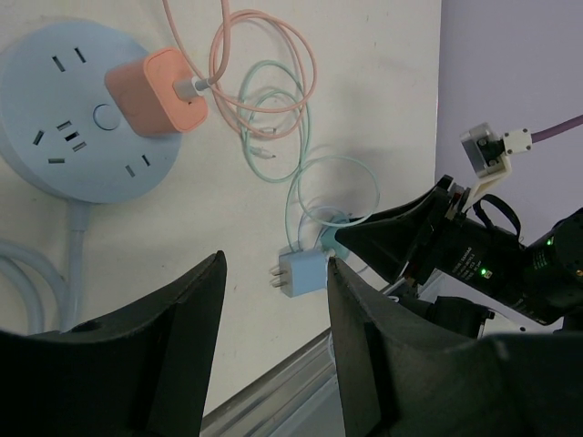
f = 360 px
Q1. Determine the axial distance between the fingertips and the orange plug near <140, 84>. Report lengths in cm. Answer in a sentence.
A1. The approach-axis offset between the TCP and the orange plug near <140, 84> is 8.8 cm.

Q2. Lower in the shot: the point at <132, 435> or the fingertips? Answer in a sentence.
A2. The point at <132, 435> is lower in the shot.

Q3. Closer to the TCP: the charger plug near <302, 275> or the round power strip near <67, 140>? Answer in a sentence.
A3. Between the charger plug near <302, 275> and the round power strip near <67, 140>, my fingertips are closest to the round power strip.

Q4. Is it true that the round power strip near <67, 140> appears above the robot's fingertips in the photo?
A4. Yes.

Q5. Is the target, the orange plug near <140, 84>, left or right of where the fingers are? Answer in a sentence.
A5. Measured against the claw, the orange plug near <140, 84> lies left.

